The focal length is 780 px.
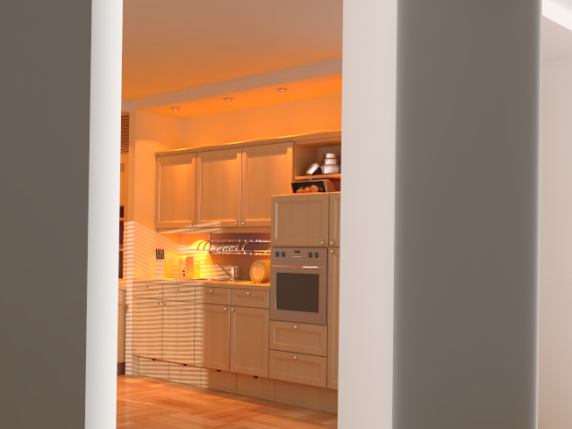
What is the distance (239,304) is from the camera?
6560 millimetres

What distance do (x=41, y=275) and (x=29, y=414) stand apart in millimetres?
400

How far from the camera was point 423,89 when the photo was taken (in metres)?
3.09

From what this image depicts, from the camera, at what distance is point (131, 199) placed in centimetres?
759

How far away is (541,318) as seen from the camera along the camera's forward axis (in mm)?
5479

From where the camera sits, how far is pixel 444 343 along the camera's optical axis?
318 cm

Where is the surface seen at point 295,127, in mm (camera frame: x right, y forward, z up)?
(79, 7027, 777)

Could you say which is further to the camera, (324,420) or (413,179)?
(324,420)

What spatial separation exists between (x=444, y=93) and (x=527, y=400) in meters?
1.56

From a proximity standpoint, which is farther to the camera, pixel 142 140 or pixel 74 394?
pixel 142 140

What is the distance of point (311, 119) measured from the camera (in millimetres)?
6904

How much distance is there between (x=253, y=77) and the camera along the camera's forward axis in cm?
656

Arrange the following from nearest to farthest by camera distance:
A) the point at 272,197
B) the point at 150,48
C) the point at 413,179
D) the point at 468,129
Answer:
1. the point at 413,179
2. the point at 468,129
3. the point at 150,48
4. the point at 272,197

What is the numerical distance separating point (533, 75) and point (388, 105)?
122 centimetres

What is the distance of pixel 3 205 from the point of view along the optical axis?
7.52 feet

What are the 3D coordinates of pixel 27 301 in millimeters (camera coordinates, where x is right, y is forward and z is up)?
(-740, 2182, -249)

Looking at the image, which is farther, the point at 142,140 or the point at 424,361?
the point at 142,140

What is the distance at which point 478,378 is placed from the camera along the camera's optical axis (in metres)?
3.39

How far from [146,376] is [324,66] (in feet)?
11.4

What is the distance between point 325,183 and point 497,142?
2772mm

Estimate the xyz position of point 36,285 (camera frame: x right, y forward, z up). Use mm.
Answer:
(-706, 2156, -201)

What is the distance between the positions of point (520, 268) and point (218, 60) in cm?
315

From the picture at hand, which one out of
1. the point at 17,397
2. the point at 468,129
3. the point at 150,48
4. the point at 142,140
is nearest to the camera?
the point at 17,397
